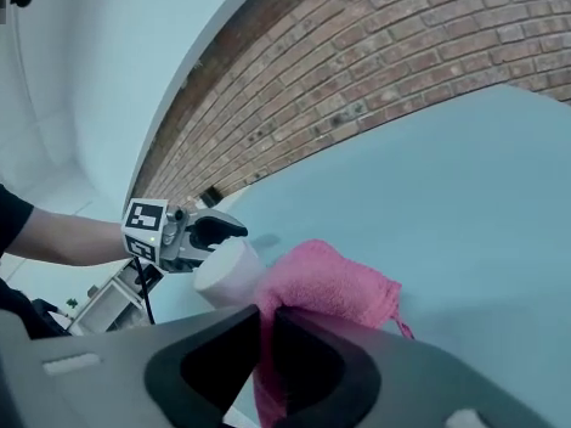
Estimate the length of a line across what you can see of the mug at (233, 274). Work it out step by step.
Actual size ≈ 8.1 cm
Edge pixels: (207, 301), (256, 253)
Size in pixels = √((256 - 207)² + (301 - 253)²) = 69 px
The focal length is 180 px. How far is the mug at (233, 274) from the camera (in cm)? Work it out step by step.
Distance = focal length · actual size / size in pixels = 180 · 8.1 / 69 = 21.1 cm
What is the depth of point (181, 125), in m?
0.962
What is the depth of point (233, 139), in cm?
87.2
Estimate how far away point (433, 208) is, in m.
0.184
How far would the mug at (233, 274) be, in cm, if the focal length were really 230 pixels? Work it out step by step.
Distance = focal length · actual size / size in pixels = 230 · 8.1 / 69 = 27.0 cm
